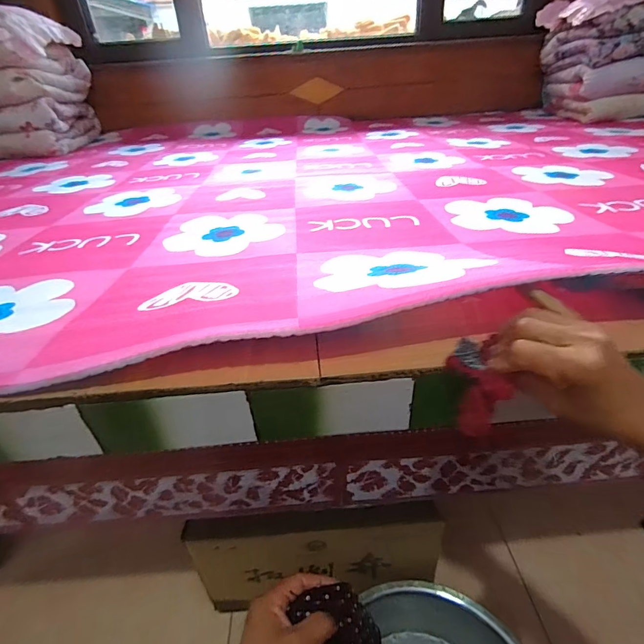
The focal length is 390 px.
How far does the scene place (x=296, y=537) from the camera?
0.69m

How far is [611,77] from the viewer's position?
60.70 inches

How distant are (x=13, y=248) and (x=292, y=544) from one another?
0.71 metres

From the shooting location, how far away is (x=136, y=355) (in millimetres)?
335

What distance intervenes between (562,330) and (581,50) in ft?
6.11

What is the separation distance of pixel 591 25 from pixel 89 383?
6.679ft

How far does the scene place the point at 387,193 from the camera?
865 mm

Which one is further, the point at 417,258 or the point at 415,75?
the point at 415,75

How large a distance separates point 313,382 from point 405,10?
2.54 m

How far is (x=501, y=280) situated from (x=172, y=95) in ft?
6.52

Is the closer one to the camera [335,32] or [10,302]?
[10,302]

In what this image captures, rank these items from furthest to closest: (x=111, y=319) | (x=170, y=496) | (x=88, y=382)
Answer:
(x=170, y=496), (x=111, y=319), (x=88, y=382)

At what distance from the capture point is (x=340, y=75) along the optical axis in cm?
197.8

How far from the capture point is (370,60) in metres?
1.95

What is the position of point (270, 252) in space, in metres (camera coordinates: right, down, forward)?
(-0.077, -0.104, 0.593)

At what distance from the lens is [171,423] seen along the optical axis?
1.266ft

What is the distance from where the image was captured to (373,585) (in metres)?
0.73

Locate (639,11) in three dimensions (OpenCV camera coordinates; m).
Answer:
(1.158, -1.129, 1.432)

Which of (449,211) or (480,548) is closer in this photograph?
(449,211)

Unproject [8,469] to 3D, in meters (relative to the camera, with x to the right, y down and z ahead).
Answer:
(-0.330, 0.155, 0.414)

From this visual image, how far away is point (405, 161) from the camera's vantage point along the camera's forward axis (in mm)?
1150

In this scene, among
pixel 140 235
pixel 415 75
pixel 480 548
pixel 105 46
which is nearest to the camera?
pixel 140 235

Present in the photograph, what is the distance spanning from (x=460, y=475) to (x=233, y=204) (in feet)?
2.21
